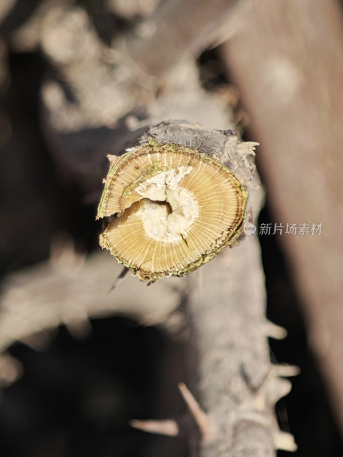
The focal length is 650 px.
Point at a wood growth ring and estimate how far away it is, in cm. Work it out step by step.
Pixel: (169, 209)
Edge pixels: (97, 217), (247, 197)
Apparent span = sqrt((247 - 97)^2 + (217 - 197)^2) = 151 px
Physical span: about 1.9 cm
Depth = focal length * physical span / apparent span = 650 * 1.9 / 151 = 8.2 cm
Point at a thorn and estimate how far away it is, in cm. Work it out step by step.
Pixel: (196, 412)
Edge pixels: (180, 382), (211, 439)
Apparent span = sqrt((211 - 180)^2 + (439 - 382)^2) = 65 px
Physical span: about 1.0 cm
Depth = focal length * physical span / apparent span = 650 * 1.0 / 65 = 10.0 cm
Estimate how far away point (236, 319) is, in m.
0.11
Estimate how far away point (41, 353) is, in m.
0.15
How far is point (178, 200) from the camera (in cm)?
8.0
